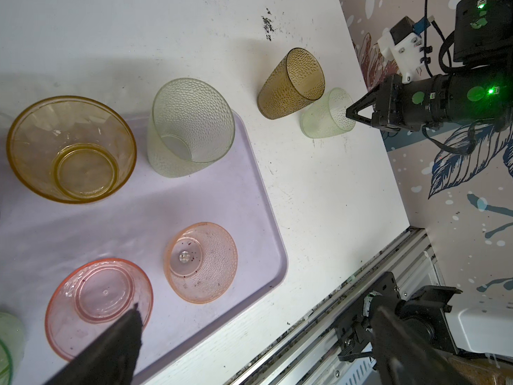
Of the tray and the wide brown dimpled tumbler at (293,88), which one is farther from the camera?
The wide brown dimpled tumbler.
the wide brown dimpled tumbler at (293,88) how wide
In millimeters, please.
70 millimetres.
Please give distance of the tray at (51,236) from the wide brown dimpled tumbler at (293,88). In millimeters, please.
324 millimetres.
